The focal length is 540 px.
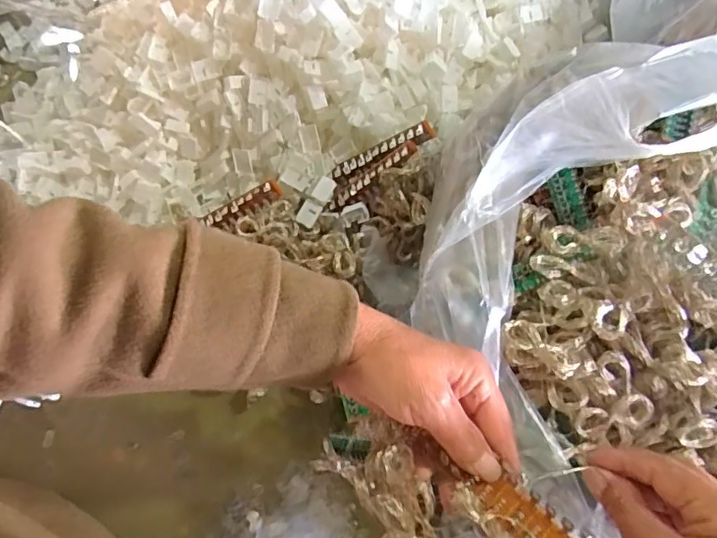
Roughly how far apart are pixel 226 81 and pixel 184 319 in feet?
1.078

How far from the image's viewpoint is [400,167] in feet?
1.660

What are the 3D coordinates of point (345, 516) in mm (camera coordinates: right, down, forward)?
(-12, 228, 504)

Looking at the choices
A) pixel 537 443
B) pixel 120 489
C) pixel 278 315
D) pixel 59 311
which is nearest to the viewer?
pixel 59 311

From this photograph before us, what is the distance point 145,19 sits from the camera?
56.3 centimetres

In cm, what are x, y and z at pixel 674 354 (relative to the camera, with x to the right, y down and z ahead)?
(20.3, 5.5, 35.7)

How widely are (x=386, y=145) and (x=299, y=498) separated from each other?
1.140ft

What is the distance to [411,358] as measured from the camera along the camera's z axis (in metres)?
0.305

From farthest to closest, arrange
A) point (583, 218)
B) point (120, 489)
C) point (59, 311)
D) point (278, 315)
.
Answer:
point (120, 489) > point (583, 218) > point (278, 315) > point (59, 311)

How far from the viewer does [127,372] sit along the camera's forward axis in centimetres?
29.4

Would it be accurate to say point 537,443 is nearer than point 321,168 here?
Yes

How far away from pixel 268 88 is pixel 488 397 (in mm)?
375

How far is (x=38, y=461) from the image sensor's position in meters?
0.527

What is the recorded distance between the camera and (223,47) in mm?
521

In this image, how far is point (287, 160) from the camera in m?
0.552

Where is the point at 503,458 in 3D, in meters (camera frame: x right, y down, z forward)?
(0.083, 0.109, 0.317)

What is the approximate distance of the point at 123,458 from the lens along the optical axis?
21.02 inches

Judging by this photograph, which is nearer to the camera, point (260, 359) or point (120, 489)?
point (260, 359)

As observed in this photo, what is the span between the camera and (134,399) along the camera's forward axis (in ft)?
1.812

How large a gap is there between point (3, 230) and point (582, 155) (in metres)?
0.335

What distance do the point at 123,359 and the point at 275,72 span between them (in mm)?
352

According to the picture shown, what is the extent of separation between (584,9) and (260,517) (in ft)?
2.233
